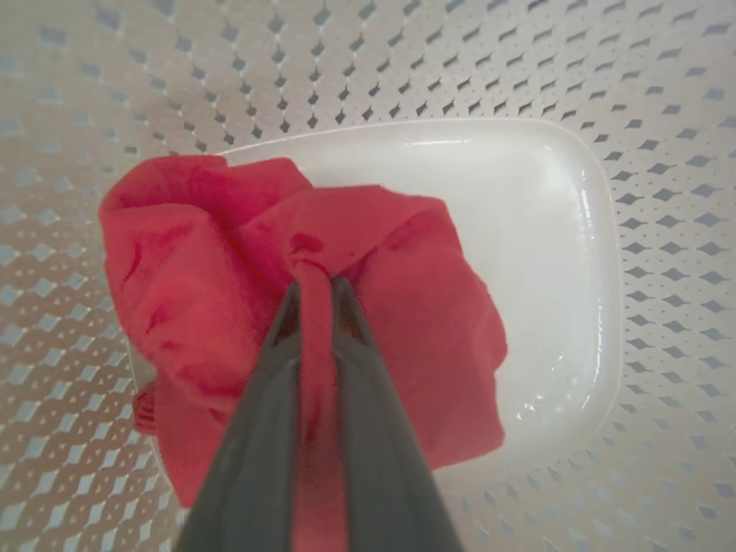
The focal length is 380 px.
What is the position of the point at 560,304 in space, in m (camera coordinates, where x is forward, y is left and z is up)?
(0.229, -0.109, -0.016)

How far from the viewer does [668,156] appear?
0.590 feet

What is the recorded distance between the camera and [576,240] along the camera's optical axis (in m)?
0.225

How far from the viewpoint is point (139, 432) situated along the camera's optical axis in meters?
0.159

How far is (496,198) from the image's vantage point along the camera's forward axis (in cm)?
21.5

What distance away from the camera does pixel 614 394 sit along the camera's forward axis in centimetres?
22.7

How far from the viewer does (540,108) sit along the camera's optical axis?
181 mm

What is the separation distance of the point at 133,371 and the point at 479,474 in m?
0.187

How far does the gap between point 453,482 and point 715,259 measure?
0.165 metres

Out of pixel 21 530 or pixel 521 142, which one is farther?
pixel 521 142

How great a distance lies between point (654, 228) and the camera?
20.0cm

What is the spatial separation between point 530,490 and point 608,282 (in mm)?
121

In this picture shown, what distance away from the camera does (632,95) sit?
163 millimetres

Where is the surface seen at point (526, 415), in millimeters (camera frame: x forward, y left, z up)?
(232, -92, -81)

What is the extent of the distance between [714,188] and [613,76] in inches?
2.67

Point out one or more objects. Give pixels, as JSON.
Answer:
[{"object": "red garment", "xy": [202, 261]}]

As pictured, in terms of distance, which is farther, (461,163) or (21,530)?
(461,163)
